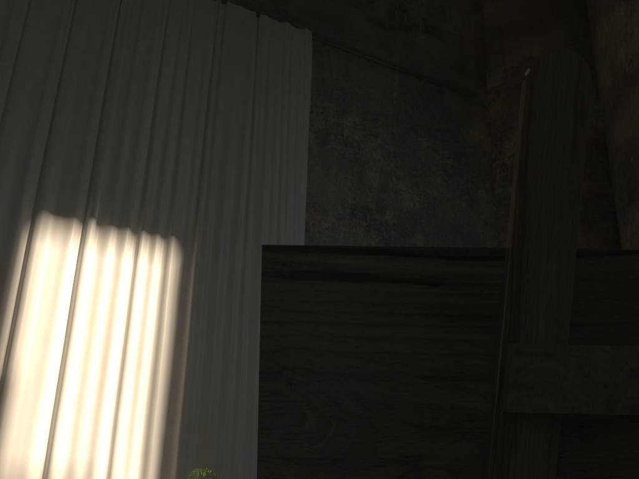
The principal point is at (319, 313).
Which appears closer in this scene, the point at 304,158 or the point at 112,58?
the point at 112,58

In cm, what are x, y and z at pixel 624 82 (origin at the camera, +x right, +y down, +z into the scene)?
(453, -344, 816)

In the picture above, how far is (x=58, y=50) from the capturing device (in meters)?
7.43

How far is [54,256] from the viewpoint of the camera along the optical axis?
6.74 metres

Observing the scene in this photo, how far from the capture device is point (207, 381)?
709 centimetres

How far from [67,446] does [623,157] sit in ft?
28.1

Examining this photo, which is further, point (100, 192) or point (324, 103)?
point (324, 103)

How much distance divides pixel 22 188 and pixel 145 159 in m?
1.61

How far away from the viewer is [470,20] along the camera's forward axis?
37.8 ft

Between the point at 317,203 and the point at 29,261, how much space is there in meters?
4.23

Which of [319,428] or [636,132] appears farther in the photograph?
[636,132]

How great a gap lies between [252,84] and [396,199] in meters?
3.00

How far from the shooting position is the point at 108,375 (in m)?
6.61

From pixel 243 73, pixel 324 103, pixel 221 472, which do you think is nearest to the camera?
pixel 221 472

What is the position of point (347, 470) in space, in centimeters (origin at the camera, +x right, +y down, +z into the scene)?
(2, 12, 40)

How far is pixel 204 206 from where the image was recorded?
776 centimetres

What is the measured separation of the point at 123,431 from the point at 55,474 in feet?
2.76

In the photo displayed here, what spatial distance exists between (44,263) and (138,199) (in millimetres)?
1497

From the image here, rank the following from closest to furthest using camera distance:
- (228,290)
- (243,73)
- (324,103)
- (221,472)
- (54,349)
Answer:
(54,349), (221,472), (228,290), (243,73), (324,103)

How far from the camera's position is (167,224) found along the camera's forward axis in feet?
24.5

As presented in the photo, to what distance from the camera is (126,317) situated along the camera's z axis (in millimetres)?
6937

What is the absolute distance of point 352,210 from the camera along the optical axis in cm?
898

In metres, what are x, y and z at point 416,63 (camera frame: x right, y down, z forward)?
(1.86, -4.79, 10.50)
